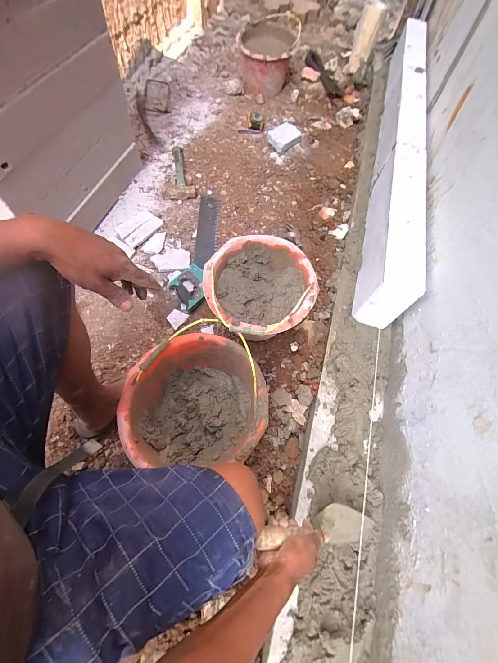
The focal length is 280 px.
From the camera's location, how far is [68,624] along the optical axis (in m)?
0.28

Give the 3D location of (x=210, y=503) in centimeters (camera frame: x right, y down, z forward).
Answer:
(-5.0, 22.3, 36.1)

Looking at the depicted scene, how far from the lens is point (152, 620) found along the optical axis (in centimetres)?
31.0

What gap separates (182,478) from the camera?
39.9 centimetres

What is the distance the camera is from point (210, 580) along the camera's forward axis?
33.5 centimetres

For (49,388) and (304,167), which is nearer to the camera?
(49,388)

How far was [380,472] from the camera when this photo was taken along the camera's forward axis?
672 mm

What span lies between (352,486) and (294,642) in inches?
11.71

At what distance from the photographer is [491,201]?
567 mm

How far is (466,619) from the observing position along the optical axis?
359mm

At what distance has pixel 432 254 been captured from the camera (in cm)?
72.7

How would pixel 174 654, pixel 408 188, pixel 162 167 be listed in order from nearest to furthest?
pixel 174 654
pixel 408 188
pixel 162 167

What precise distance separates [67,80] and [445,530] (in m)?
1.35

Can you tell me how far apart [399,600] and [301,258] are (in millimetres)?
733

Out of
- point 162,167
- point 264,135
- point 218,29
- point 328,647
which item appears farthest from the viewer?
point 218,29

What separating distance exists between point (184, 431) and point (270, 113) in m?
1.64

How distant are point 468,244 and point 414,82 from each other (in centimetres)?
111.3

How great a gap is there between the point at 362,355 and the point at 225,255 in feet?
1.57

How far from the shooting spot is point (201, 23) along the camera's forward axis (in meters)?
1.91

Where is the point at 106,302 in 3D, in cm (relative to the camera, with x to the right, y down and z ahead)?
(-44.8, -9.0, 87.5)

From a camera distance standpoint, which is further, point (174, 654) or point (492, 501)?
point (492, 501)

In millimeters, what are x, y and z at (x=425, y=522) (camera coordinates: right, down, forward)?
(304, 329, 480)

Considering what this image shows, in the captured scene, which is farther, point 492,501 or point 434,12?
point 434,12
